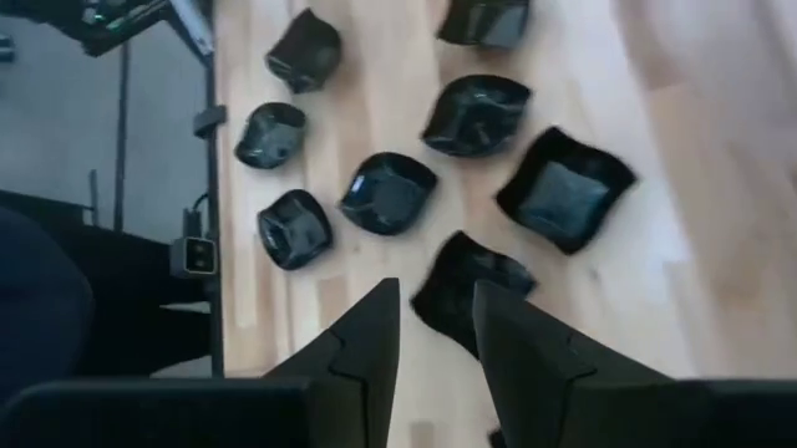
Which half of the picture would contain the black mini plate at [570, 181], left or right, after a flip that keeps the top and bottom edges where they are?
Answer:
left
Hit the black mini plate at [570, 181] sideways toward the nearest side edge of the frame. Which way is that, left or right?
Answer:
right
